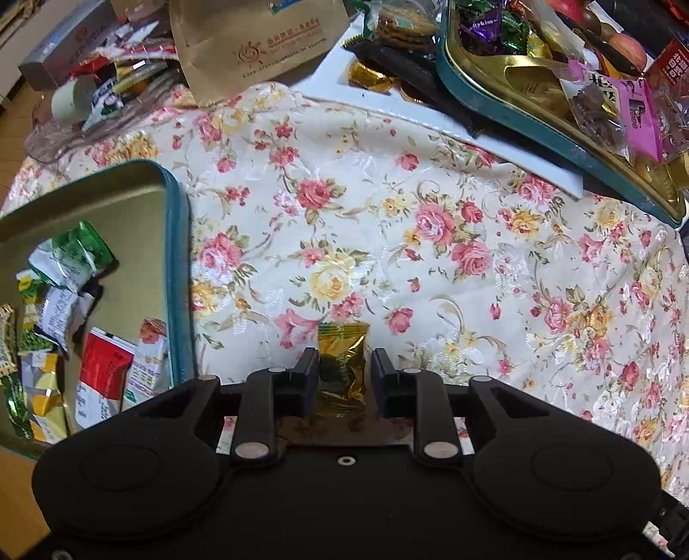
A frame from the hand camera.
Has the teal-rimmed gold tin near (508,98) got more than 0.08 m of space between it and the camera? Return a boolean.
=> True
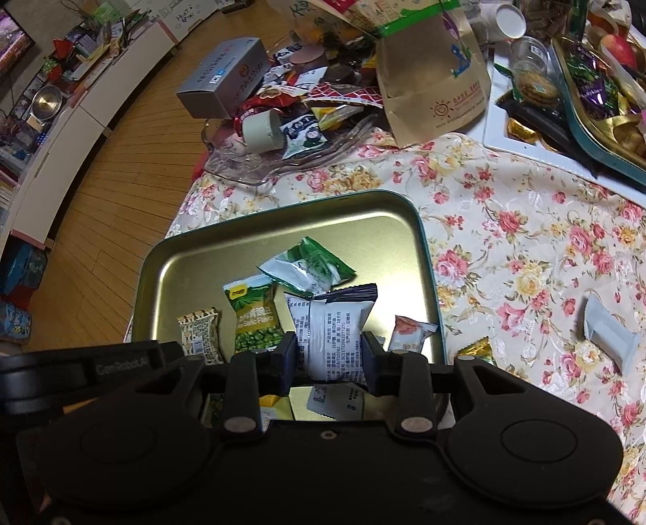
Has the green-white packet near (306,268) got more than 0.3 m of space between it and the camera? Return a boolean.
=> False
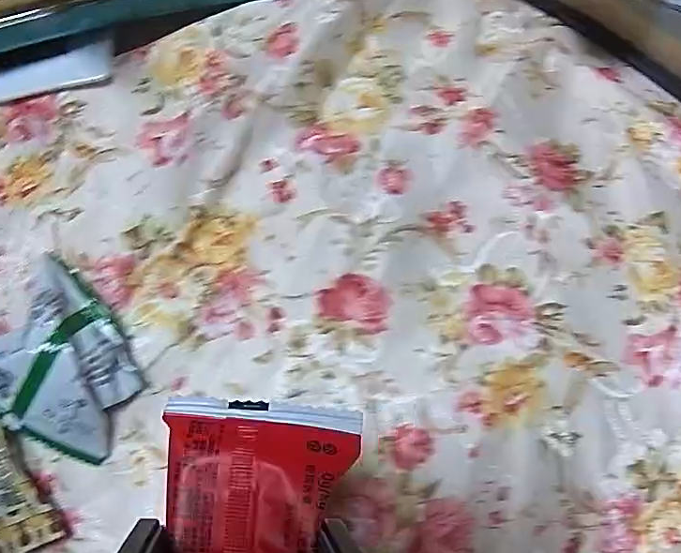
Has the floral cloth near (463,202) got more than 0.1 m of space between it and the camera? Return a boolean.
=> True
